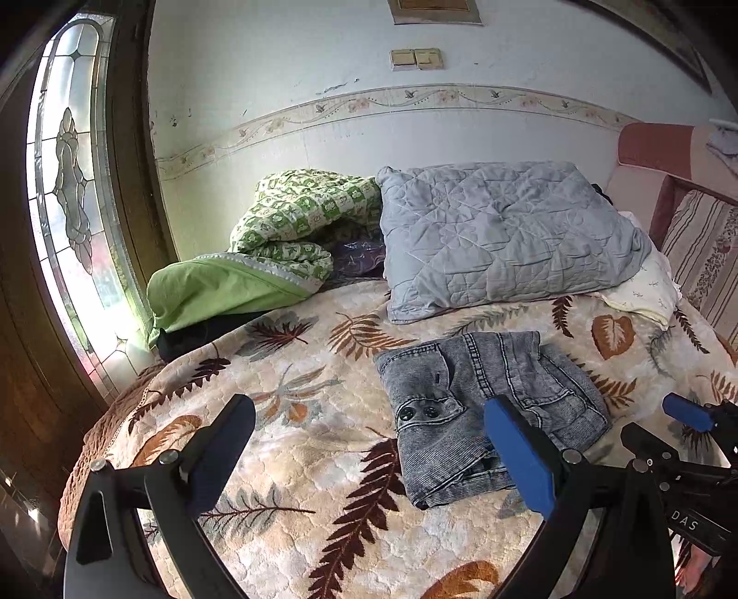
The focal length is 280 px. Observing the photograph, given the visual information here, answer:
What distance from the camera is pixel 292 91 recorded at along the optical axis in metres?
0.728

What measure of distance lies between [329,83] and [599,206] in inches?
35.64

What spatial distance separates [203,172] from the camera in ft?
2.872

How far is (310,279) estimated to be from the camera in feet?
1.972

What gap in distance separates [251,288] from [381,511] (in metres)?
0.466

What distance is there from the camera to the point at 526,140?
29.02 inches

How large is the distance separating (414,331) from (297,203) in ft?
1.270

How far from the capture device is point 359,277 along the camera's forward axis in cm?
71.5

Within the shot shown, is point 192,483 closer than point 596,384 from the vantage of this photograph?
Yes

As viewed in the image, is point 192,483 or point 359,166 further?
point 359,166

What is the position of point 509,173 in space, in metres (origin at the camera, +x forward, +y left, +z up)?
(0.561, -0.345, 0.349)

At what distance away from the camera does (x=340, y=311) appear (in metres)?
0.592

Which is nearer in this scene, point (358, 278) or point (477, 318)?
point (477, 318)

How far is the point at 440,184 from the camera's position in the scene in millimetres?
589

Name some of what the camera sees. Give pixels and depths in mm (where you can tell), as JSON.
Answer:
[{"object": "leaf-patterned bedspread", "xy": [300, 415], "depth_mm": 349}, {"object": "grey denim pants", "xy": [456, 434], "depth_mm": 214}, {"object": "stained-glass window", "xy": [69, 194]}]

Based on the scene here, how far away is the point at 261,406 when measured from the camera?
1.233 feet

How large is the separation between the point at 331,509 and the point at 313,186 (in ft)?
2.441

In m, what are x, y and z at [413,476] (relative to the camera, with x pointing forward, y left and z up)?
(0.208, -0.038, -0.133)
